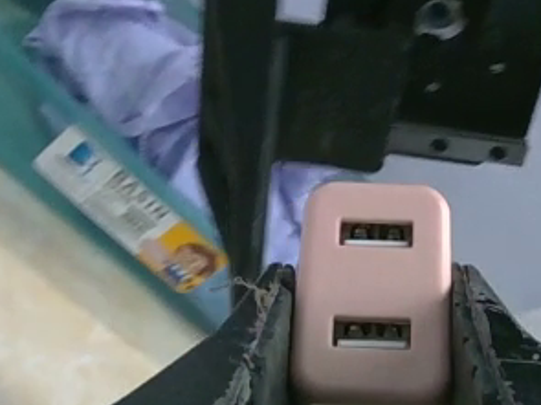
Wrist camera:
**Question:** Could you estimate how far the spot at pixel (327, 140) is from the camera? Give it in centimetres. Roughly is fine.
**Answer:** It's roughly 25 centimetres from the lens.

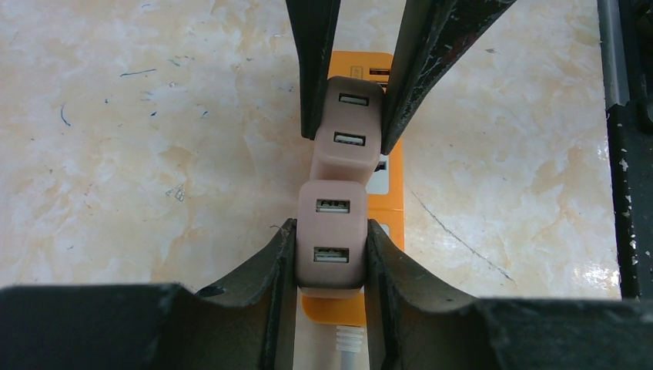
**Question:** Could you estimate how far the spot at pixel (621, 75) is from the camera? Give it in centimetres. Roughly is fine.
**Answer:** It's roughly 25 centimetres from the lens.

